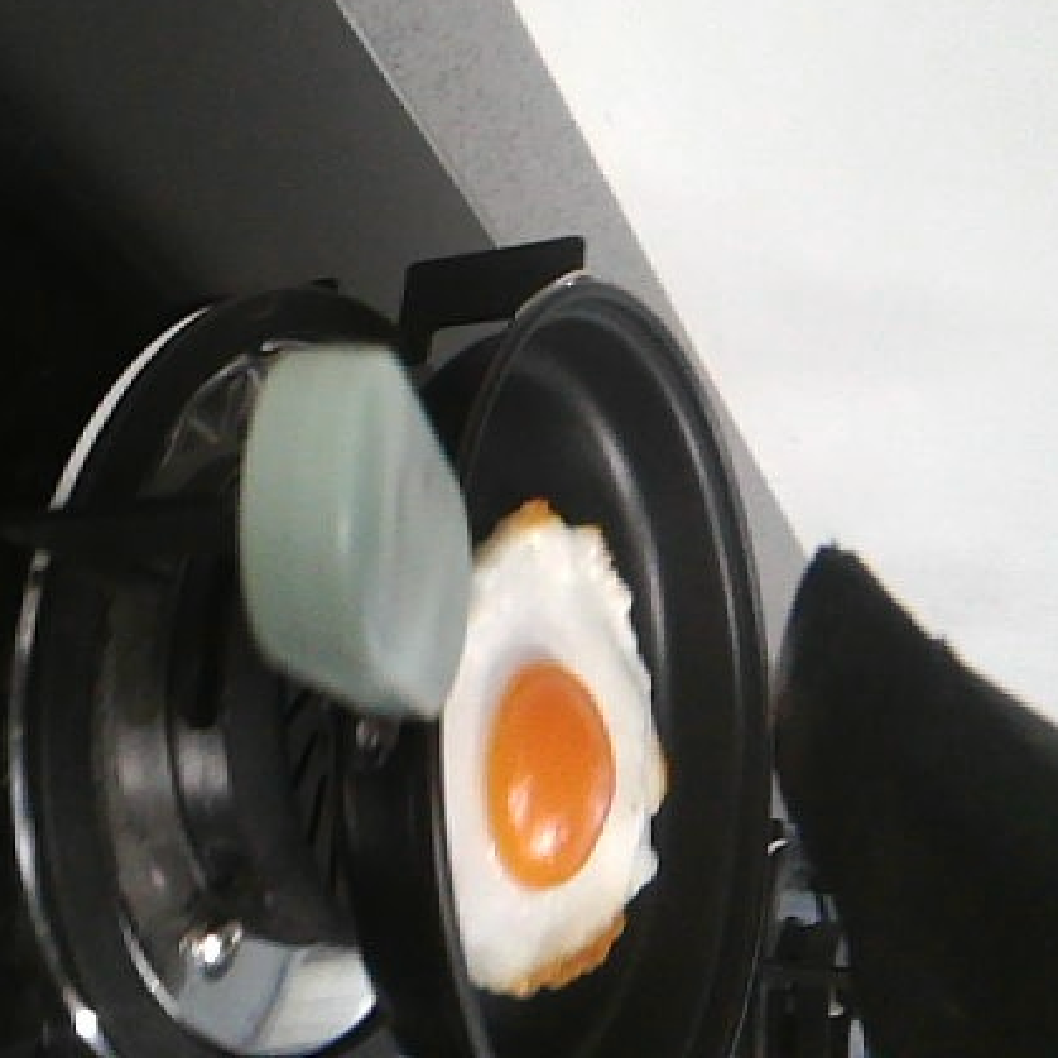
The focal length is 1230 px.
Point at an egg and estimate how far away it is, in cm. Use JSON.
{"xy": [554, 753], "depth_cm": 23.5}
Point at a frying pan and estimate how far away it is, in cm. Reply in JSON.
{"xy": [582, 412], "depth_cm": 29.3}
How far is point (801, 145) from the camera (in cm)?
48.0
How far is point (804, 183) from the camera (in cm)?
49.8
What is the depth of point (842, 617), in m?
0.096
